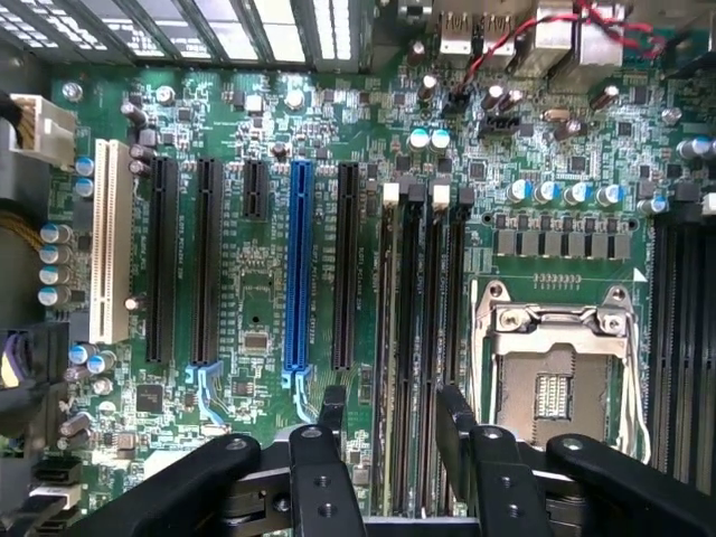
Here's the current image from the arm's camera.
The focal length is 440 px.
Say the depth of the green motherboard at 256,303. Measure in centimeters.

roughly 19.8cm

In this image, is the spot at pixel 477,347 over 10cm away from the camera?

yes

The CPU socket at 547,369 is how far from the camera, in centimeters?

roughly 19.5cm

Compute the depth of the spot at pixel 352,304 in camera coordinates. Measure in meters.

roughly 0.192m

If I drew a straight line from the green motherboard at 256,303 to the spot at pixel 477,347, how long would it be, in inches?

roughly 3.9in

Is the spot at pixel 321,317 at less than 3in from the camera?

no

